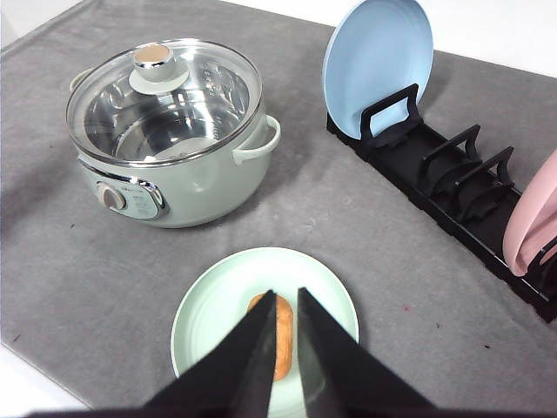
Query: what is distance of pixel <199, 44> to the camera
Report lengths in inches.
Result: about 21.4in
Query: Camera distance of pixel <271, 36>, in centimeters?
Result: about 82.3cm
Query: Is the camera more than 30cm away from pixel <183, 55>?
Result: yes
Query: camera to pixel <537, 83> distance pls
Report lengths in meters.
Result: about 0.695m
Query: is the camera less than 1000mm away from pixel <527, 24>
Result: yes
